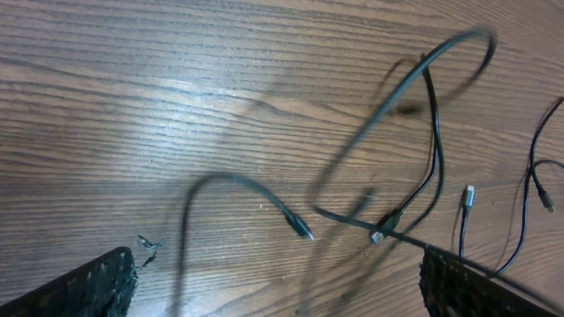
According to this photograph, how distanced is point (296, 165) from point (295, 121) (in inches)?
1.56

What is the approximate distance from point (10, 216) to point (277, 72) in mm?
206

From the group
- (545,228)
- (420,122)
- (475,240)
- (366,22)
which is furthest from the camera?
(545,228)

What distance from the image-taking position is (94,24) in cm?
18.7

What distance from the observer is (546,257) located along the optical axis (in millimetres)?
525

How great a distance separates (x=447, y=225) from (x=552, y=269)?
1.151ft

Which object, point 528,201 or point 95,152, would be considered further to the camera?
point 528,201

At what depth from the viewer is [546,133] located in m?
0.48

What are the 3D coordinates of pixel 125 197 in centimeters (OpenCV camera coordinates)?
(-10.8, 2.7, 20.4)

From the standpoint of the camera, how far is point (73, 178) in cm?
18.9

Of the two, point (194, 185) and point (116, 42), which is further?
point (194, 185)

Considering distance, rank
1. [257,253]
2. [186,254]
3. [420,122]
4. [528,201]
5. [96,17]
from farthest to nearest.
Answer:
1. [528,201]
2. [420,122]
3. [257,253]
4. [186,254]
5. [96,17]

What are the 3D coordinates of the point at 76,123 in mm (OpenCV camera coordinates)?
(-131, -22, 187)

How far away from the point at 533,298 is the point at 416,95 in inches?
18.50

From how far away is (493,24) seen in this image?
1.278 ft

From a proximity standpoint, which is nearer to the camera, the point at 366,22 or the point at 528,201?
the point at 366,22

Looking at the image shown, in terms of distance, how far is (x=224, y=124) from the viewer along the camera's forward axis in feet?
0.76

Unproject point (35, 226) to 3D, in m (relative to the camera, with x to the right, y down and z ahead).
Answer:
(-0.153, 0.043, 0.182)

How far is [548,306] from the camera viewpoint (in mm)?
546

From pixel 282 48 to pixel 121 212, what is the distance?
178 mm

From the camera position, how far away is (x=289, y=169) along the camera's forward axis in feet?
0.86

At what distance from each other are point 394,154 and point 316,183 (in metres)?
0.10

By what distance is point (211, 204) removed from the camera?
0.23m
